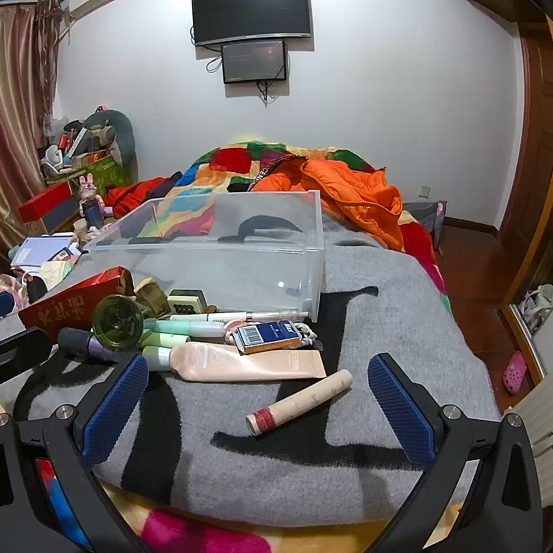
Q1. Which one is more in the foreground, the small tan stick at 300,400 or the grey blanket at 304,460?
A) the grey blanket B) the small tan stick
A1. A)

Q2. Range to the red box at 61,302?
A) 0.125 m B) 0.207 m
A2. B)

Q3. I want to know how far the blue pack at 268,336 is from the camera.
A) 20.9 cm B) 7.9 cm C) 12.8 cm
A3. A)

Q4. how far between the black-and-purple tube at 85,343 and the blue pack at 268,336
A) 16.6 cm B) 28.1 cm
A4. A)

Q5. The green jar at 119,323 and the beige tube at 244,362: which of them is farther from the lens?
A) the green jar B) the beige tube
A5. B)

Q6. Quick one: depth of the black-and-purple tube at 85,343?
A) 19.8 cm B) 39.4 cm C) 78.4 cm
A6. A)

